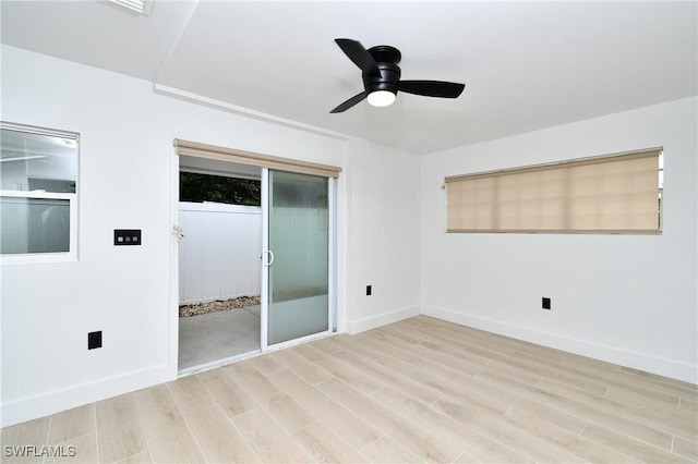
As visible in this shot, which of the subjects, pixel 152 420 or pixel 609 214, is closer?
pixel 152 420

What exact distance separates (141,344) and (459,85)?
3.05 metres

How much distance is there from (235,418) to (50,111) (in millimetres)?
2495

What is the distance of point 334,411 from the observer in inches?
85.9

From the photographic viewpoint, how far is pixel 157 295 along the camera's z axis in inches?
100

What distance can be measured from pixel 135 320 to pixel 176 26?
215 centimetres

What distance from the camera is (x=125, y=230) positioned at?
7.88 feet

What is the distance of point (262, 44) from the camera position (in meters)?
1.93

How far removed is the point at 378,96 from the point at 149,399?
274 centimetres

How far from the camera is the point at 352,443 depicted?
185cm

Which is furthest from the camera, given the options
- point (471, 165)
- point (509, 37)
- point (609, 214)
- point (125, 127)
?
point (471, 165)

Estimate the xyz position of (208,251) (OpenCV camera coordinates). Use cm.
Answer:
(-243, 33, 529)

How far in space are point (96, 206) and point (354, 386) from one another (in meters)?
2.45

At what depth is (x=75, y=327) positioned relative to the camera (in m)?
2.21

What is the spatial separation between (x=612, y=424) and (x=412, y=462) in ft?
4.75

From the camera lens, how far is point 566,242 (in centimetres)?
332

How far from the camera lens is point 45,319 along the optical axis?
2107mm

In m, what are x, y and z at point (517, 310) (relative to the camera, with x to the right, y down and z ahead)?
(2.03, 0.95, 3.67)

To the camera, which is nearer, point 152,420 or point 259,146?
point 152,420

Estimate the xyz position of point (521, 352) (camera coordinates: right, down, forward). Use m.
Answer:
(1.84, 1.28, 3.24)

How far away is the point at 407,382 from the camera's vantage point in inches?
102

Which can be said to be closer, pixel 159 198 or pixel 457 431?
pixel 457 431

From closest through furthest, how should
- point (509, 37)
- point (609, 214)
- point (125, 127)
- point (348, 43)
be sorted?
point (348, 43)
point (509, 37)
point (125, 127)
point (609, 214)
